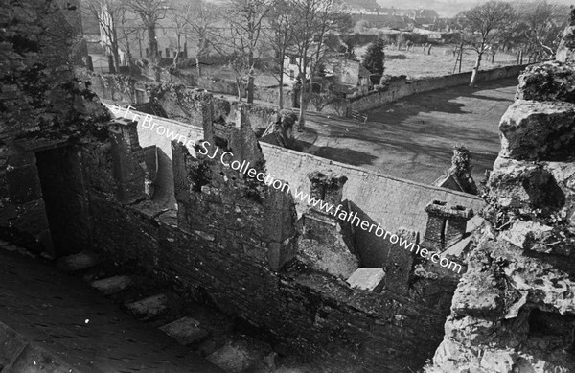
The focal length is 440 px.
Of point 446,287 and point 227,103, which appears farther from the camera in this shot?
point 227,103

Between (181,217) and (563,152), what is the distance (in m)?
4.96

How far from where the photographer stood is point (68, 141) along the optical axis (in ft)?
24.9

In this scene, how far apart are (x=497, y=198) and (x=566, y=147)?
65 cm

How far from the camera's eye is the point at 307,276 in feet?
19.8

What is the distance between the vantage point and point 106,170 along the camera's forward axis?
7461 mm

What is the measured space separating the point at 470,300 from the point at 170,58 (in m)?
53.9

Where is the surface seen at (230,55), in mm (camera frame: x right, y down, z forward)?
(-4764, -10970, 36719)

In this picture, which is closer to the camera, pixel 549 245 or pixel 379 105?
pixel 549 245

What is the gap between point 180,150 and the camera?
6281mm

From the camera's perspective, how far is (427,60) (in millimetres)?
67375

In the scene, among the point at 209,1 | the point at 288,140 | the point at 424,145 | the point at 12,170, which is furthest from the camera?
the point at 209,1

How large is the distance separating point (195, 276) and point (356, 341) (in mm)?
2610

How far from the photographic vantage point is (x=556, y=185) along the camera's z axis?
3.46 metres

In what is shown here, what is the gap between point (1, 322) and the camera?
3.52 meters

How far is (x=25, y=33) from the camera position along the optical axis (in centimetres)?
677

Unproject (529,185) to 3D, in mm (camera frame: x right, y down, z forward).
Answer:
(1930, -8, 3506)

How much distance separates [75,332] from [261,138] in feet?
55.3

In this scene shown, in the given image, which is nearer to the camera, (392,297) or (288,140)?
(392,297)

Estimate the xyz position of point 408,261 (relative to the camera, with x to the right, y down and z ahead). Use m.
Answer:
(1.56, 0.96, 5.66)

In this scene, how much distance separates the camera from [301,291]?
235 inches

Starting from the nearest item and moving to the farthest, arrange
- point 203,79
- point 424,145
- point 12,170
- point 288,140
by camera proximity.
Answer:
point 12,170 → point 288,140 → point 424,145 → point 203,79

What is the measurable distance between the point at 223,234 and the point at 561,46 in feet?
14.8
